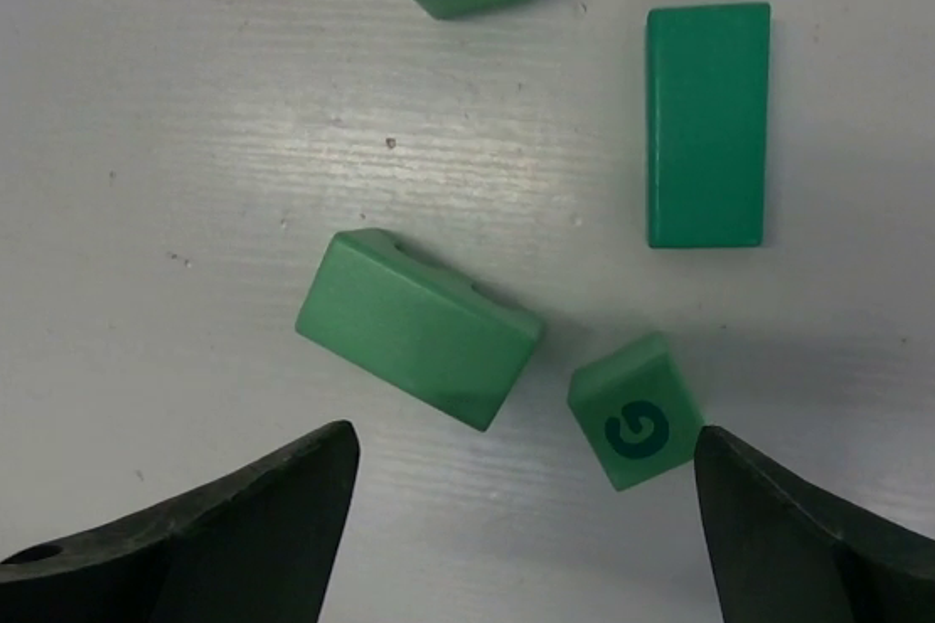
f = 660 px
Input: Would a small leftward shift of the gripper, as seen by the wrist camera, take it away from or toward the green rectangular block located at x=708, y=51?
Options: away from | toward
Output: away from
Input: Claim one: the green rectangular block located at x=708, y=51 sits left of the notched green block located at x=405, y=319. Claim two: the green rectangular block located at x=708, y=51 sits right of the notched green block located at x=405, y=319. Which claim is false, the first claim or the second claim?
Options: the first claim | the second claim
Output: the first claim
